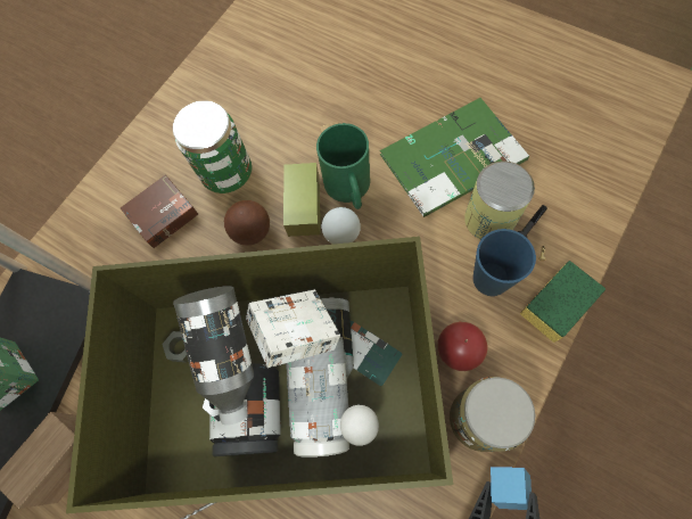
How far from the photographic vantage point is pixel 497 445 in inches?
21.24

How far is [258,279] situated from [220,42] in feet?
1.656

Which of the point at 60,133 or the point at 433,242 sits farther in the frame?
the point at 60,133

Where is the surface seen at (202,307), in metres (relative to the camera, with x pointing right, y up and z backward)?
(-0.146, -0.049, -0.515)

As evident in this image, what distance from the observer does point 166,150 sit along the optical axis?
0.846m

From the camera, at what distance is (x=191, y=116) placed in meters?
0.710

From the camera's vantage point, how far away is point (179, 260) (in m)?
0.587

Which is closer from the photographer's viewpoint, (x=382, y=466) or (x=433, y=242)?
(x=382, y=466)

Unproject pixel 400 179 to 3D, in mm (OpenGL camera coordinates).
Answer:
(83, 123, -786)

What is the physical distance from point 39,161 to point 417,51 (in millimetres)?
1477

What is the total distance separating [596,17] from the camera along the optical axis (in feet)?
6.010

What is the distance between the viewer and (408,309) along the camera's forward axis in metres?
0.721

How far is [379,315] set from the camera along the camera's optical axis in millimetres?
720

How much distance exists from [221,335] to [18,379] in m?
0.348

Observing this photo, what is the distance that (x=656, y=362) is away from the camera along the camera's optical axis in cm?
139.8

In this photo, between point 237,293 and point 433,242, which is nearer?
point 237,293

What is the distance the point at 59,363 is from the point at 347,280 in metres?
0.421

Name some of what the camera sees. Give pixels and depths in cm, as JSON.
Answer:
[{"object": "jar", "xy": [212, 146], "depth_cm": 69.5}, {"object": "cup", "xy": [502, 261], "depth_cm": 72.0}, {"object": "ball", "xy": [247, 222], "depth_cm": 71.9}, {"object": "book", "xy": [451, 155], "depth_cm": 79.5}]
